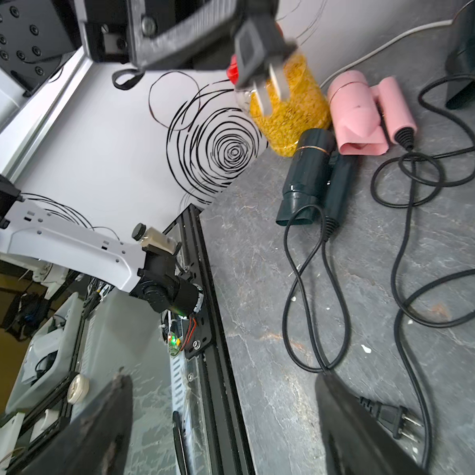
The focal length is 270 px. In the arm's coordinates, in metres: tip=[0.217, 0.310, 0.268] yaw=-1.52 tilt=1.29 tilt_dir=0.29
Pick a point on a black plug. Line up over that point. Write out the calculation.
Black plug: at (391, 416)
Going straight down, the gripper lands at: (401, 457)
Gap right in the image ≈ 0.006 m (as if seen from straight overhead; perspective puts the point's pixel left of the landing spot)
Gap up in the image ≈ 0.028 m
Image right, in the arm's axes = (cos(yaw), sin(yaw)) = (cos(-1.52), sin(-1.52)) = (0.051, -0.999)
Image up, in the arm's axes = (-sin(yaw), cos(yaw)) = (0.999, 0.051)
Move = gap right * image right + gap up * image up = 0.006 * (0.051, -0.999) + 0.028 * (0.999, 0.051) = (0.028, -0.005) m
New position = tip + move = (0.217, 0.310) + (0.028, -0.005) = (0.245, 0.305) m
Distance to move = sqrt(0.028^2 + (-0.005)^2) = 0.028 m
Lined up before the move (within 0.02 m)? 0.028 >= 0.02, so no
